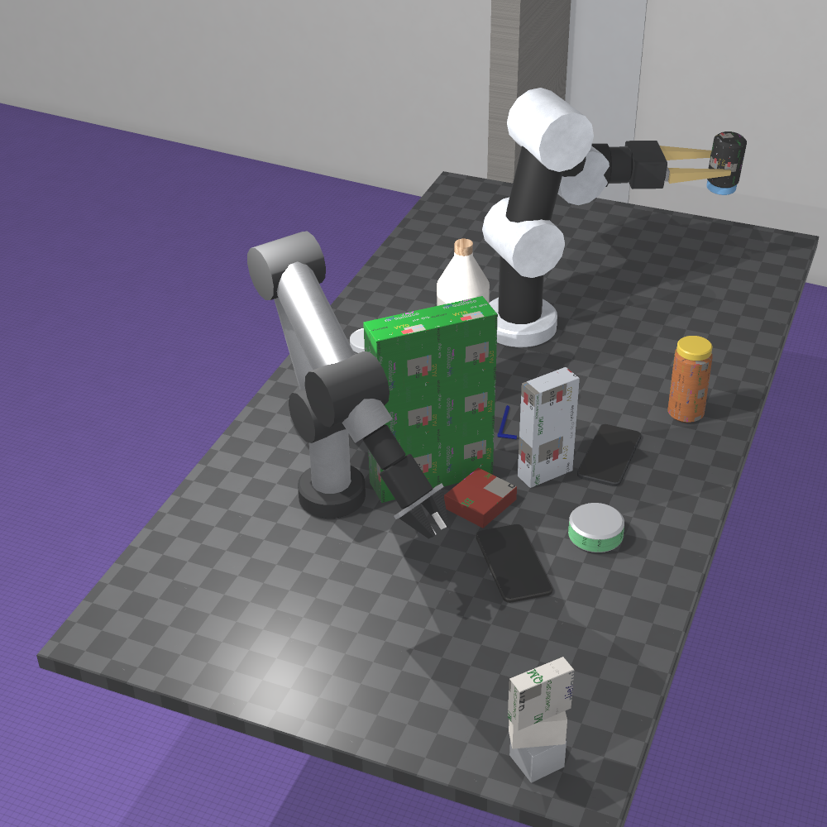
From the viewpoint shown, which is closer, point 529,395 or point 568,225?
point 529,395

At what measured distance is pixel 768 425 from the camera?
3.783 metres

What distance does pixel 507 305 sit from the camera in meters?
2.549

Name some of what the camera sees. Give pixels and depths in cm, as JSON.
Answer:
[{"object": "box", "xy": [438, 388], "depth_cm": 211.7}]

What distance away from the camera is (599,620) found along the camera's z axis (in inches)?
78.45

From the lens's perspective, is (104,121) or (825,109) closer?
(825,109)

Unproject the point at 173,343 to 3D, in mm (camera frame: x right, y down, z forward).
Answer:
(-725, -211, 4141)

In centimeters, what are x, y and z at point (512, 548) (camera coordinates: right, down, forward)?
(15.2, 20.8, 210.6)

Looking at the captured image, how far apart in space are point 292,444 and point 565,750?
79.6 centimetres

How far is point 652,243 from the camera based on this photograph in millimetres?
2870

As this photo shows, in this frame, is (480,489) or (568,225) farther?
(568,225)

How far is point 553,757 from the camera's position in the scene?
175.6cm

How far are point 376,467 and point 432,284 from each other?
0.668 meters

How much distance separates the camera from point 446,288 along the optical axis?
227.6cm

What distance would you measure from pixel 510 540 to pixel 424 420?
0.229 metres

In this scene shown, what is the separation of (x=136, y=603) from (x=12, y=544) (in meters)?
1.513

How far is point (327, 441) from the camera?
2111 mm

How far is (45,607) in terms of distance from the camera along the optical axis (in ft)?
10.645
